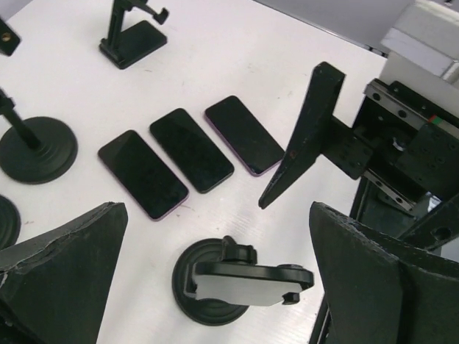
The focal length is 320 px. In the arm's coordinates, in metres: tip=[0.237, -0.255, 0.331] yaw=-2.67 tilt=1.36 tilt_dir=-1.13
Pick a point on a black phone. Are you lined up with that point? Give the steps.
Black phone: at (235, 123)
Where the gripper would land if it went straight down: (189, 292)
Error right in the image ≈ 0.062 m
Error up in the image ≈ 0.265 m
Image right, in the arm's axes = (cos(yaw), sin(yaw)) = (cos(-2.67), sin(-2.67)) = (-0.891, -0.454)
Image up, in the arm's axes = (-sin(yaw), cos(yaw)) = (0.454, -0.891)
Move = error right * image right + error up * image up = 0.062 * (-0.891, -0.454) + 0.265 * (0.454, -0.891) = (0.065, -0.264) m
Target = tip + move = (0.237, -0.255) + (0.065, -0.264) = (0.302, -0.519) m
Length of the move = sqrt(0.065^2 + (-0.264)^2) = 0.272 m
Lined up (within 0.02 m)? 0.272 >= 0.02, so no
